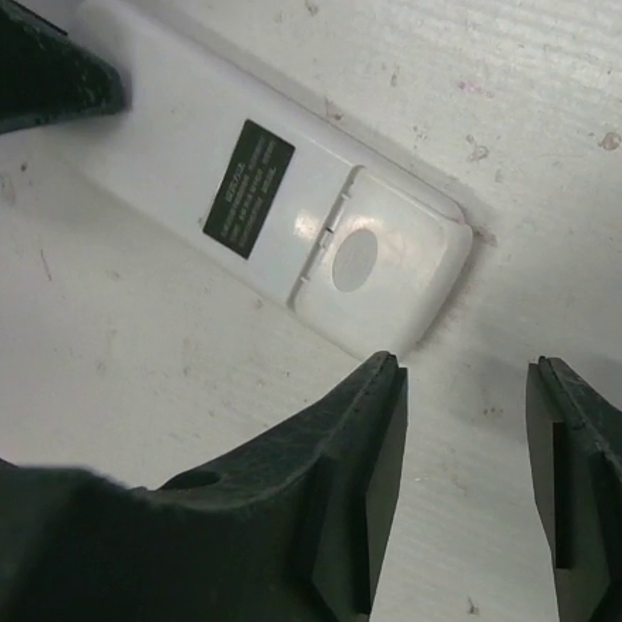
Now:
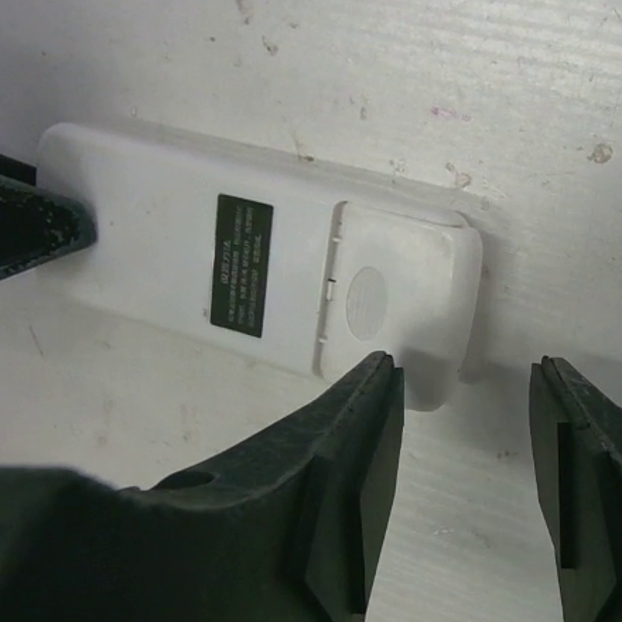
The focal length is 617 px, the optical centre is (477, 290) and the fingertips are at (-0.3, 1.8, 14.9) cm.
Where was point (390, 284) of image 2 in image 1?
[382, 251]
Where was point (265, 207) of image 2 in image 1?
[287, 145]
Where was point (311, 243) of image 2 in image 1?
[320, 192]
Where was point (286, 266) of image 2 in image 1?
[290, 204]
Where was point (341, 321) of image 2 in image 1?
[326, 268]
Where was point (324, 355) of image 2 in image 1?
[301, 293]
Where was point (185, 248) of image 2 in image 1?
[201, 157]
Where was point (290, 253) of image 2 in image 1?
[298, 194]
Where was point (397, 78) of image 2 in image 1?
[430, 51]
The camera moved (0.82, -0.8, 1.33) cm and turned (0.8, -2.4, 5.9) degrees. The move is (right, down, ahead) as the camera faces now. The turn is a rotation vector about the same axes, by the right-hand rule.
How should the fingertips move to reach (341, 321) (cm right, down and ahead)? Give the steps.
Match in image 1: (326, 268)
Lens distortion: small
With the camera's turn undone = (326, 268) rotated by (-0.8, 2.4, -5.9) degrees = (352, 291)
Shift in y = 291 - 321 = -30 px
Pixels from centre = 291 - 290 = 1 px
Depth = (focal length × move down - pixels from centre × move ahead) / shift = (617 × (-0.8) - 1 × 1.33) / (-30) = (-493.6 - 1.33) / (-30) = -494.93 / (-30) = 16.5 cm
Right of the camera = (x - centre x) × depth / focal length = (341 - 477) × 16.5 / 617 = -3.6 cm
Down from the camera = (y - centre y) × depth / focal length = (321 - 290) × 16.5 / 617 = 0.8 cm
From the fingertips = (right, down, depth) - fingertips = (-3.6, 0.8, 16.5) - (-0.3, 1.8, 14.9) = (-3.3, -1.0, 1.6) cm
Between the fingers? no
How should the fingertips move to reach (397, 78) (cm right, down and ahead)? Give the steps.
Match in image 1: (430, 51)
Lens distortion: small
With the camera's turn undone = (430, 51) rotated by (-0.8, 2.4, -5.9) degrees = (432, 66)
Shift in x = 432 - 397 = 35 px
Pixels from centre = 432 - 477 = -45 px
Depth = (focal length × move right - pixels from centre × move ahead) / shift = (617 × 0.82 - (-45) × 1.33) / 35 = (505.94 - (-59.85)) / 35 = 565.79 / 35 = 16.2 cm
Right of the camera = (x - centre x) × depth / focal length = (397 - 477) × 16.2 / 617 = -2.1 cm
Down from the camera = (y - centre y) × depth / focal length = (78 - 290) × 16.2 / 617 = -5.6 cm
From the fingertips = (right, down, depth) - fingertips = (-2.1, -5.6, 16.2) - (-0.3, 1.8, 14.9) = (-1.8, -7.4, 1.3) cm
Between the fingers? no
